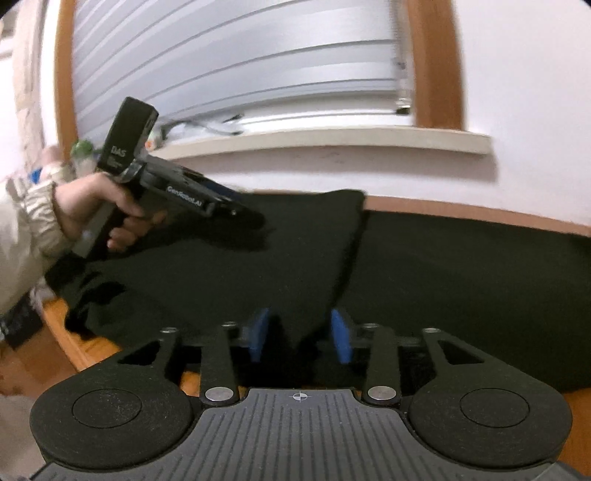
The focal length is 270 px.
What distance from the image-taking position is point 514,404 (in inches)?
1.73

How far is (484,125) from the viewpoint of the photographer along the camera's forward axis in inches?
12.35

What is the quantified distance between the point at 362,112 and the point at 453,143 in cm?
21.1

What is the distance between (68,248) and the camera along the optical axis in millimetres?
238

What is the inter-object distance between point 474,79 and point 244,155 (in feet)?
1.400

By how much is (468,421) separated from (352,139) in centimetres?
38.7

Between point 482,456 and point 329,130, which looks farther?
point 329,130

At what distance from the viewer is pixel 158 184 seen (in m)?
0.218

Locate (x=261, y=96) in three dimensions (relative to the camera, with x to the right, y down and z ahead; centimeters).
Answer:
(-8.7, -32.0, 51.1)

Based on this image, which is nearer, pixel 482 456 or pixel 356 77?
pixel 482 456

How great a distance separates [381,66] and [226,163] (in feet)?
1.160

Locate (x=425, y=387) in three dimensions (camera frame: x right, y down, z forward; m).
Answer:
(0.030, 0.033, 0.057)

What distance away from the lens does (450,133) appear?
0.313 metres

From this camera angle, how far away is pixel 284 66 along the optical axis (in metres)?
0.463

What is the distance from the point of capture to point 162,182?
219 mm

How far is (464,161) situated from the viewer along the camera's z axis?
0.351 meters

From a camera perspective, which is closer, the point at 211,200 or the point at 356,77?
the point at 211,200
